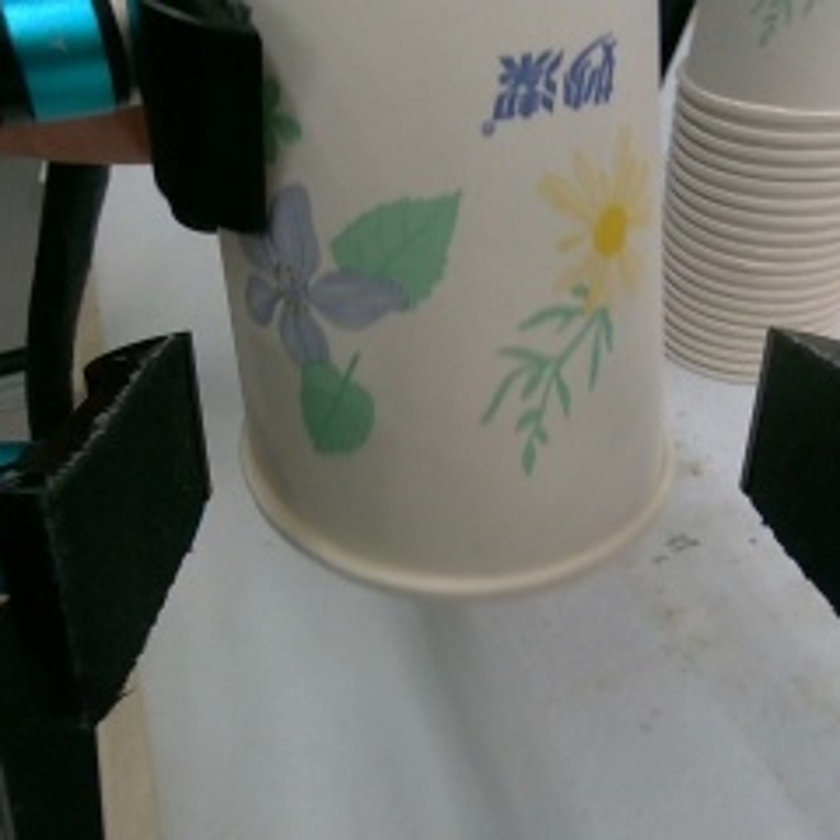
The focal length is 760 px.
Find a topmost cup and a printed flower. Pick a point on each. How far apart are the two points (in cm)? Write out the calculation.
Topmost cup: pixel (785, 54), depth ≈ 21.3 cm
Printed flower: pixel (288, 292), depth ≈ 9.5 cm
Offset across the image ≈ 14.9 cm
Depth offset = 21.3 - 9.5 = 11.8 cm
Straight-line distance = √(offset across the image² + depth offset²) = √(14.9² + 11.8²) = 19.0 cm
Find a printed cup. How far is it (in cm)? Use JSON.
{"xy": [446, 285], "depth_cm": 8.9}
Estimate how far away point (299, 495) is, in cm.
11.2
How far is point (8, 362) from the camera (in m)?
1.414
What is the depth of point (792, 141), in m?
0.226
